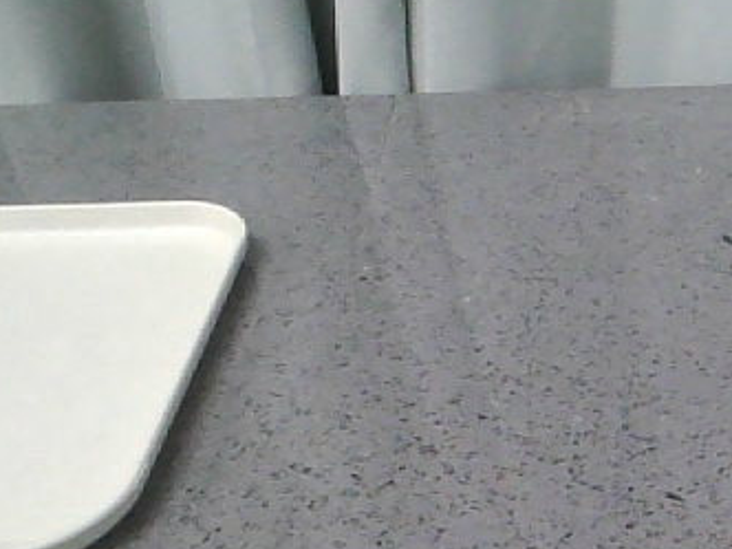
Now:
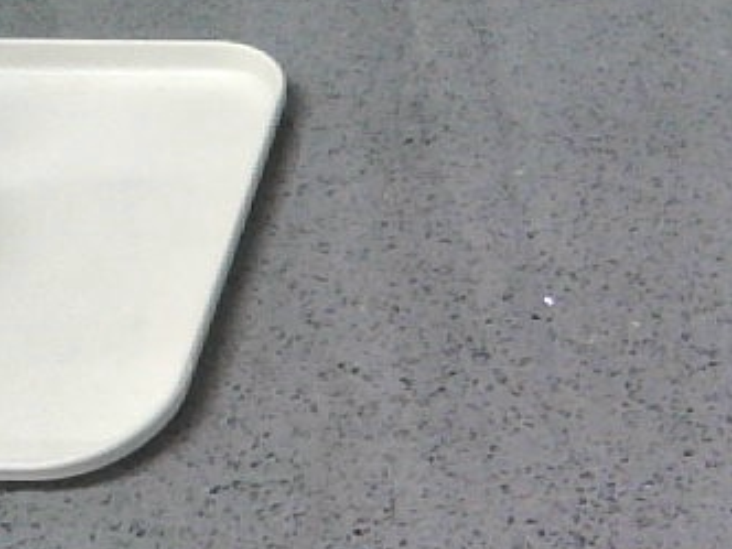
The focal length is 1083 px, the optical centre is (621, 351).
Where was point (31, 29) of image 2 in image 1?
[9, 204]
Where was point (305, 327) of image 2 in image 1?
[259, 435]
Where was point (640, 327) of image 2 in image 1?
[582, 421]
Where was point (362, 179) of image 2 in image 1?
[318, 311]
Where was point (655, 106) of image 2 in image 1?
[593, 242]
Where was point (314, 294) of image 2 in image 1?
[269, 407]
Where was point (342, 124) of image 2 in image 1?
[301, 267]
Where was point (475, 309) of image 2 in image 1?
[423, 413]
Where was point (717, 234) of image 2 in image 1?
[653, 342]
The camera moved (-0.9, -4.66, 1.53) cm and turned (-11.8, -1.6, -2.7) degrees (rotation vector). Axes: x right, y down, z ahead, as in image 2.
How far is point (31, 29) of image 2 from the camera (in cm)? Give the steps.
Match in image 1: (9, 204)
Lens distortion: too large to triangulate
Depth by eye ≈ 48.4 cm
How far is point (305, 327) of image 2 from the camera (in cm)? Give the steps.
Match in image 1: (259, 435)
Lens distortion: small
Corrected for the turn = (259, 435) rotated by (11.8, 1.6, 2.7) degrees = (292, 195)
Parallax in y = 195 − 327 = -132 px
Pixels from centre = 195 − 351 = -156 px
Depth = (focal length × move down − pixels from centre × move ahead) ÷ parallax = (1083 × (-4.66) − (-156) × 1.53) ÷ (-132) = (-5046.78 − (-238.68)) ÷ (-132) = -4808.1 ÷ (-132) = 36.4 cm
